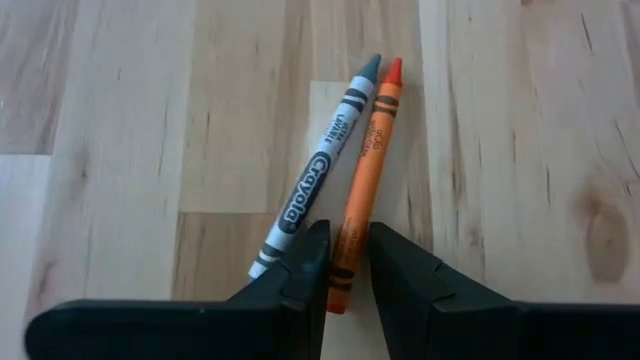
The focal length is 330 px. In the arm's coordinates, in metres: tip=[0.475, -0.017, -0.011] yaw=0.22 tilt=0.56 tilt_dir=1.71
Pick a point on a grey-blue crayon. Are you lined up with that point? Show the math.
Grey-blue crayon: pixel (315, 180)
Spot straight below the gripper: (352, 239)
Offset right in the image ≈ -0.013 m
Offset up in the image ≈ 0.019 m
Image right, in the arm's axes = (cos(yaw), sin(yaw)) = (cos(0.22), sin(0.22)) = (0.976, 0.218)
Image up, in the arm's axes = (-sin(yaw), cos(yaw)) = (-0.218, 0.976)
Move = offset right × image right + offset up × image up = -0.013 × (0.976, 0.218) + 0.019 × (-0.218, 0.976) = (-0.017, 0.016) m
Target = tip + move = (0.475, -0.017) + (-0.017, 0.016) = (0.458, -0.001) m
Length of the move = √((-0.017)² + 0.016²) = 0.023 m
Lined up (within 0.02 m)? 0.023 ≥ 0.02, so no
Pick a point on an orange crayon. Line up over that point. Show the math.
Orange crayon: pixel (369, 150)
Spot straight below the gripper: (352, 239)
Offset right in the image ≈ 0.006 m
Offset up in the image ≈ 0.029 m
Image right, in the arm's axes = (cos(yaw), sin(yaw)) = (cos(0.22), sin(0.22)) = (0.976, 0.218)
Image up, in the arm's axes = (-sin(yaw), cos(yaw)) = (-0.218, 0.976)
Move = offset right × image right + offset up × image up = 0.006 × (0.976, 0.218) + 0.029 × (-0.218, 0.976) = (0.000, 0.030) m
Target = tip + move = (0.475, -0.017) + (0.000, 0.030) = (0.475, 0.013) m
Length of the move = √(0.000² + 0.030²) = 0.030 m
Lined up to begin with (within 0.02 m)? 0.030 ≥ 0.02, so no
